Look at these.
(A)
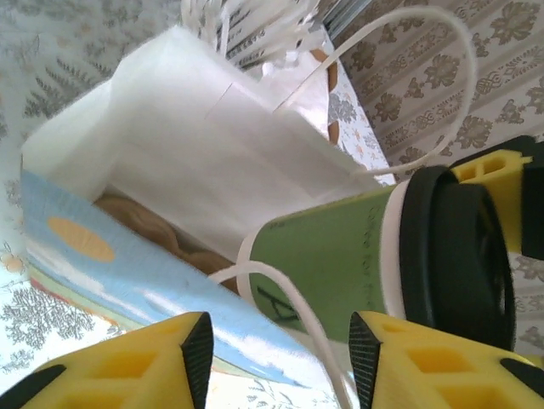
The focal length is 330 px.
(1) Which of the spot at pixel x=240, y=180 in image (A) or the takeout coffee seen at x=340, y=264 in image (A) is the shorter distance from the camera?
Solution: The takeout coffee seen at x=340, y=264 in image (A) sits closer.
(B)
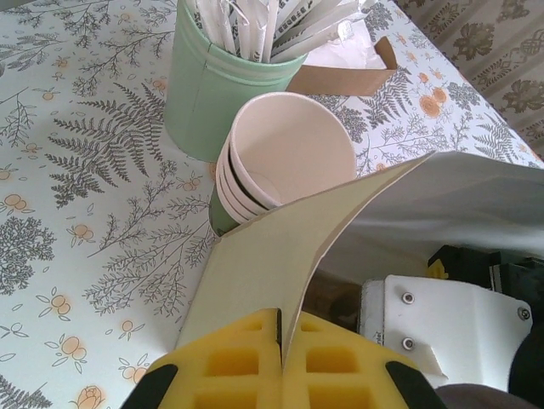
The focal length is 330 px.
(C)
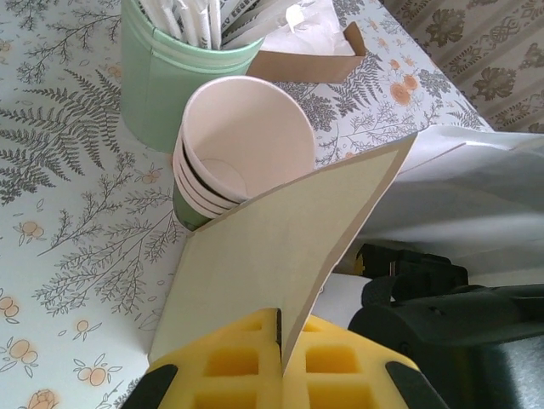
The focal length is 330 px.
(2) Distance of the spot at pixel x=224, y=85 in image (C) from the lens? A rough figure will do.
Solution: It's roughly 21 cm from the lens.
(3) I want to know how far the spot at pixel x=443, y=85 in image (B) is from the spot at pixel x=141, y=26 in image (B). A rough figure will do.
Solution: About 49 cm apart.
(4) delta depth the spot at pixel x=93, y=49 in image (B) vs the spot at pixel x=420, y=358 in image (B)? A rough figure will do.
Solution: Just about 22 cm.
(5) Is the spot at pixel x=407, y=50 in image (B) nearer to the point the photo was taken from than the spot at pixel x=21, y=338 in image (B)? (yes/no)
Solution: no
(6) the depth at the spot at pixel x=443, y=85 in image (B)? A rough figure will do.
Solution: Its depth is about 57 cm.
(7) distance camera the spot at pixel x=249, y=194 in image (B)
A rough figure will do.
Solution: Estimated at 22 cm.
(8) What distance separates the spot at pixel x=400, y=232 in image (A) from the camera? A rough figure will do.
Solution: Around 11 cm.
